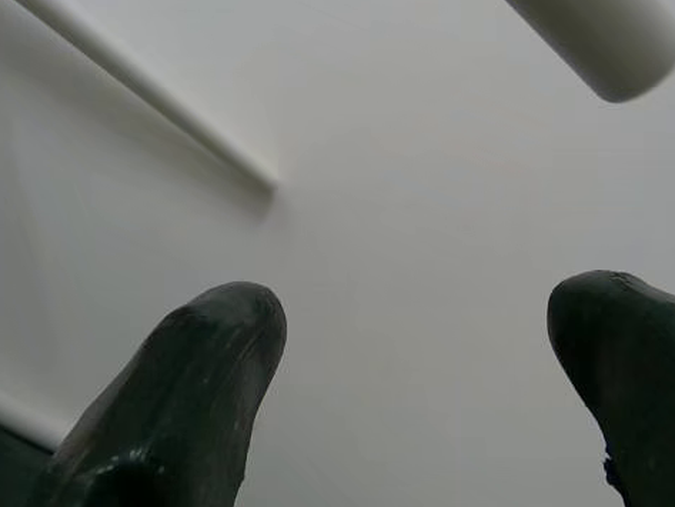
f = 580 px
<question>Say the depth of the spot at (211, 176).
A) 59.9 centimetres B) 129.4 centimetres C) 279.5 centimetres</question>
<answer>A</answer>
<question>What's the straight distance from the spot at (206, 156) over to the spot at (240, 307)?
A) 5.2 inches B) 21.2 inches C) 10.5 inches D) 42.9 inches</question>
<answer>B</answer>
